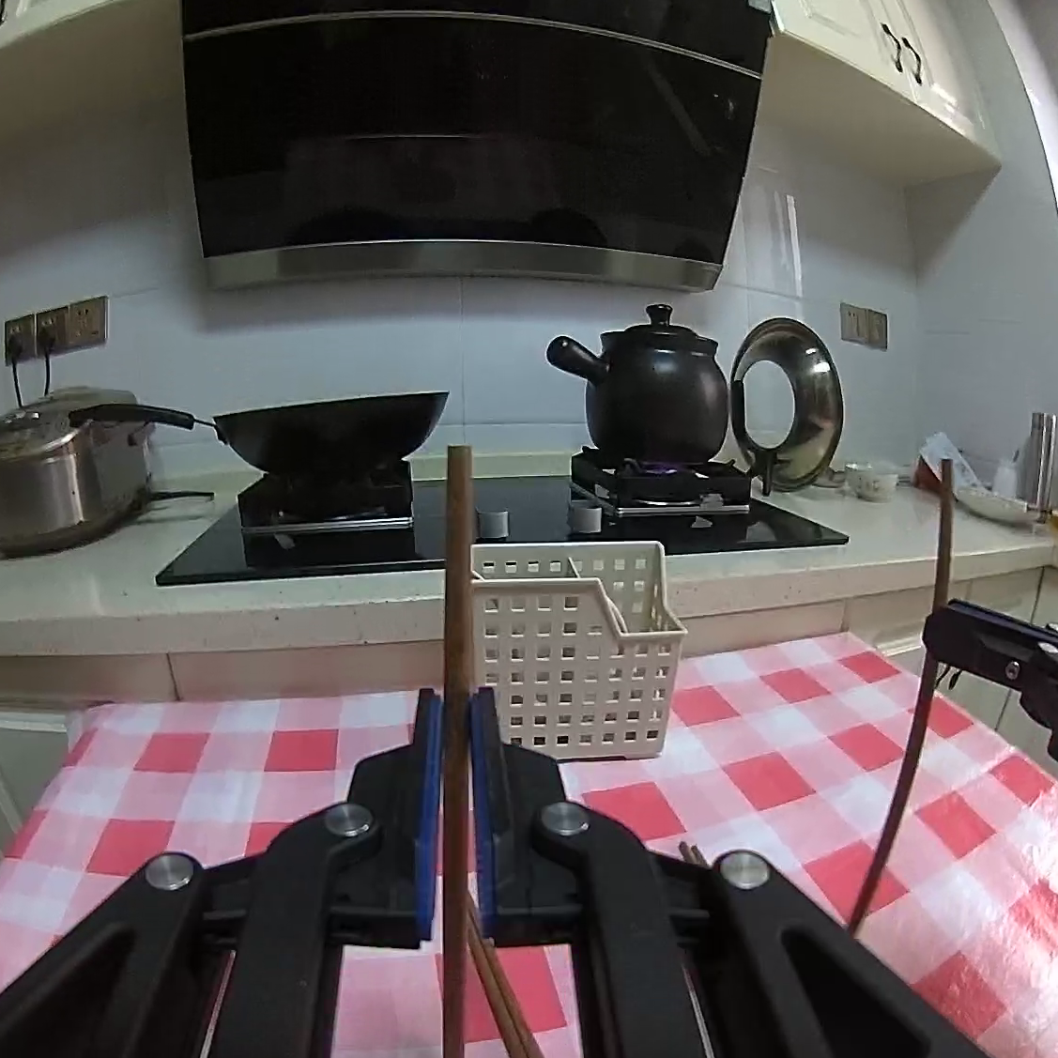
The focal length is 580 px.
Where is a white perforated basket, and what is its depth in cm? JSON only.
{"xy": [576, 627], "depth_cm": 36.9}
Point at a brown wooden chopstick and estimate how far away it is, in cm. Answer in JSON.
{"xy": [518, 1038], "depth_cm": 19.8}
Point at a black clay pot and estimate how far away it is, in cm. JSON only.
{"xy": [659, 398], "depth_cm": 69.5}
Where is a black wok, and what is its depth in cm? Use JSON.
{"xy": [330, 440], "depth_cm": 63.1}
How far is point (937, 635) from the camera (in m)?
0.142
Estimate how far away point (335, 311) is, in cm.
94.1
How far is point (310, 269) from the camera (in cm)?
83.5
